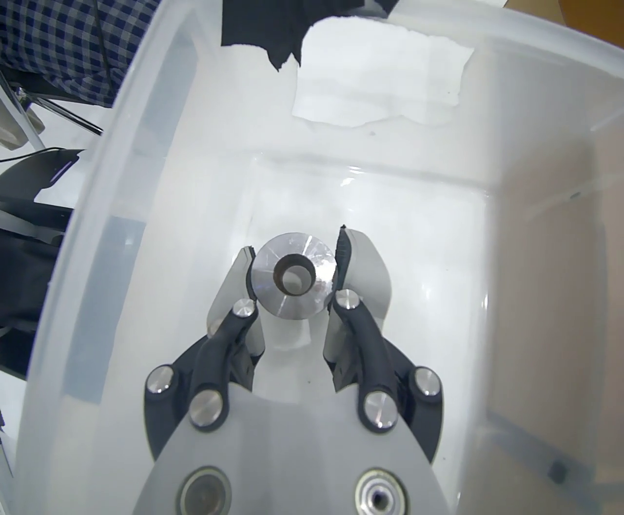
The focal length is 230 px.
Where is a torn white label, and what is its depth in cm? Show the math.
Pixel: (381, 77)
Opposite edges: (301, 63), (459, 91)
Size in pixels = √((459 − 301)² + (91 − 63)²) = 160 px
Real size ≈ 7.1 cm
Depth = focal length × real size ÷ size in pixels = 230 × 7.1 ÷ 160 = 10.2 cm
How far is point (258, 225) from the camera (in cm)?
16.1
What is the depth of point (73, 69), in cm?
30.8
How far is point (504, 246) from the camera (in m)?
0.14
